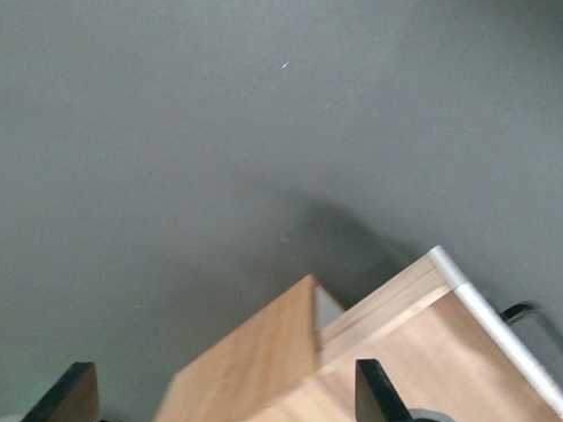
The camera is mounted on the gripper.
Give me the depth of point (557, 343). 57.3 cm.
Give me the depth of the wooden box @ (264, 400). 39.0 cm.
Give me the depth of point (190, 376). 58.4 cm.
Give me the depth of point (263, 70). 49.5 cm.
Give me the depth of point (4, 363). 65.6 cm.
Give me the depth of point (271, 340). 48.7 cm.
